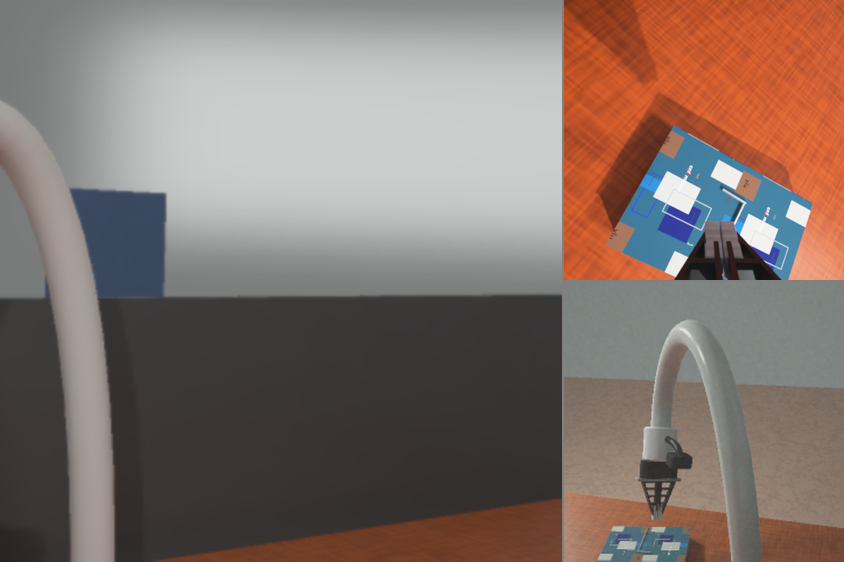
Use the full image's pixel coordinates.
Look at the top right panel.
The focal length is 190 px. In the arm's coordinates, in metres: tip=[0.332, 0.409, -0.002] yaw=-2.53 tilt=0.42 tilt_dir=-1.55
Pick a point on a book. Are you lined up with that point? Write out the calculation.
Book: at (700, 198)
Spot straight below the gripper: (699, 210)
Offset right in the image ≈ 0.001 m
Offset up in the image ≈ 0.012 m
Image right, in the arm's axes = (cos(yaw), sin(yaw)) = (cos(-2.53), sin(-2.53)) = (-0.819, -0.574)
Image up, in the arm's axes = (-sin(yaw), cos(yaw)) = (0.574, -0.819)
Move = offset right * image right + offset up * image up = 0.001 * (-0.819, -0.574) + 0.012 * (0.574, -0.819) = (0.006, -0.010) m
Target = tip + move = (0.332, 0.409) + (0.006, -0.010) = (0.338, 0.399) m
Distance to move = sqrt(0.006^2 + (-0.010)^2) = 0.012 m
Lined up (within 0.02 m)? 0.012 < 0.02, so yes
